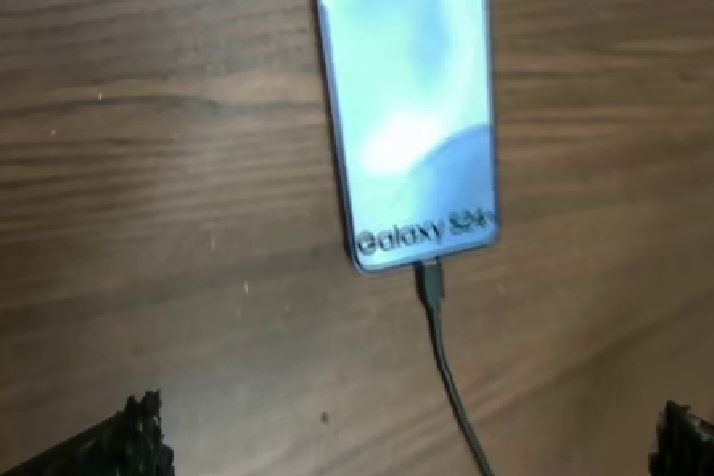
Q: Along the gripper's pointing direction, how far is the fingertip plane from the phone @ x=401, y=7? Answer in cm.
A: 16 cm
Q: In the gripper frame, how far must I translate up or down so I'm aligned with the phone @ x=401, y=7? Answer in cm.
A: 7 cm up
